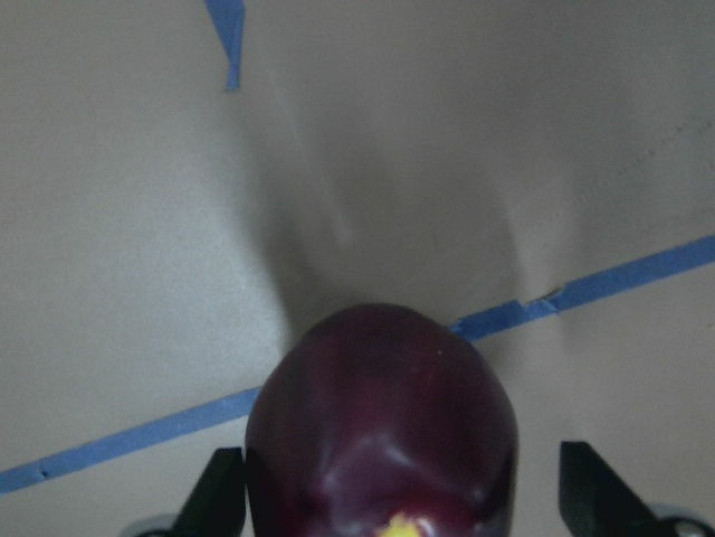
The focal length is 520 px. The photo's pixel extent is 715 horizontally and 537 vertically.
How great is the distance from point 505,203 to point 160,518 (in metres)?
0.181

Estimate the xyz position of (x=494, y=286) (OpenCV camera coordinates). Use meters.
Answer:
(0.045, 0.006, 0.173)

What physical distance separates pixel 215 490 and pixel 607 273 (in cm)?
13.5

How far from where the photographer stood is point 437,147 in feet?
0.509

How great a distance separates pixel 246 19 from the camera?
0.142 metres

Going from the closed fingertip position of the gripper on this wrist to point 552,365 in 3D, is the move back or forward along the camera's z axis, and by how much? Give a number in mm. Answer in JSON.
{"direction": "forward", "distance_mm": 24}

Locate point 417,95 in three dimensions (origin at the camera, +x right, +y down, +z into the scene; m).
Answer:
(0.017, -0.050, 0.150)

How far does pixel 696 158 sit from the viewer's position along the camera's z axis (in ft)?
0.517

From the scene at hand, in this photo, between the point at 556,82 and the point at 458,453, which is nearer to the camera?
the point at 458,453

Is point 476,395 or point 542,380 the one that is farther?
point 542,380

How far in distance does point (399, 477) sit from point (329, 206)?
0.082 meters

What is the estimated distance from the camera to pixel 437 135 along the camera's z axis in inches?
6.07

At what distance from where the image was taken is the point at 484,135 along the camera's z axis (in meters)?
0.154

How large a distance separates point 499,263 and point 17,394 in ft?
0.576

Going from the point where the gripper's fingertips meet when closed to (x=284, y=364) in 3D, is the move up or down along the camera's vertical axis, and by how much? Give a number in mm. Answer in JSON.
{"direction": "up", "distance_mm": 30}

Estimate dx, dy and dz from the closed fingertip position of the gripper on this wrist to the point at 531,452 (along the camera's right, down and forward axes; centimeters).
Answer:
(5.4, 1.3, 3.9)

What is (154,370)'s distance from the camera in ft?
0.600

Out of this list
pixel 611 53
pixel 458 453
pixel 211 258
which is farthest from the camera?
pixel 211 258

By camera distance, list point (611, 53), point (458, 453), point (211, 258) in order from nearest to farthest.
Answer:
point (458, 453)
point (611, 53)
point (211, 258)

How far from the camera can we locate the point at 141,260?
0.549 ft

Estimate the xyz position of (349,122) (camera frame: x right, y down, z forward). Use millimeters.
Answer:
(-3, -43, 152)

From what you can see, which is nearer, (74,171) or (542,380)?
(74,171)

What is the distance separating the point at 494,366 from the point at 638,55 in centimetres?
10.7

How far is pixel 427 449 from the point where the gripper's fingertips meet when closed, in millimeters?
45

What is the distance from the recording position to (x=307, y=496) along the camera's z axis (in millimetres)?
121

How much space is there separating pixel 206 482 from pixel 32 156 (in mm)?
109

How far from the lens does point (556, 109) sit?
0.498 ft
